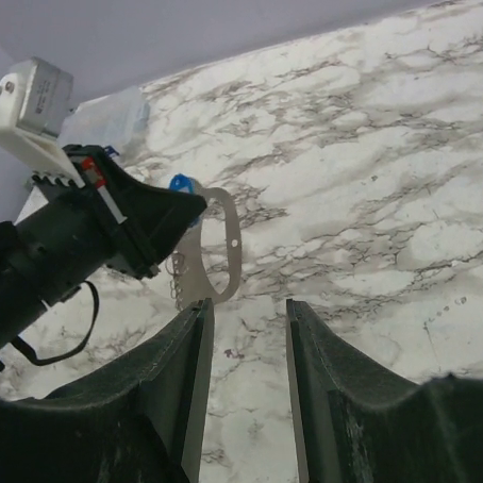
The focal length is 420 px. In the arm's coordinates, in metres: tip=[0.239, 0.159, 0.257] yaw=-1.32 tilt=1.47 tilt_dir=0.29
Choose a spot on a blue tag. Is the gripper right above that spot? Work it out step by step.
Blue tag: pixel (180, 183)
Going straight down, the gripper lands at: (390, 435)
Offset right in the image ≈ -0.114 m
Offset up in the image ≈ 0.188 m
Image right, in the arm's axes = (cos(yaw), sin(yaw)) = (cos(-1.32), sin(-1.32)) = (0.248, -0.969)
Image up, in the arm's axes = (-sin(yaw), cos(yaw)) = (0.969, 0.248)
Move = offset right × image right + offset up × image up = -0.114 × (0.248, -0.969) + 0.188 × (0.969, 0.248) = (0.154, 0.157) m
New position = tip + move = (0.239, 0.159) + (0.154, 0.157) = (0.393, 0.316) m
Distance to move = √(0.154² + 0.157²) = 0.220 m
Lined up (within 0.02 m)? 0.220 ≥ 0.02, so no
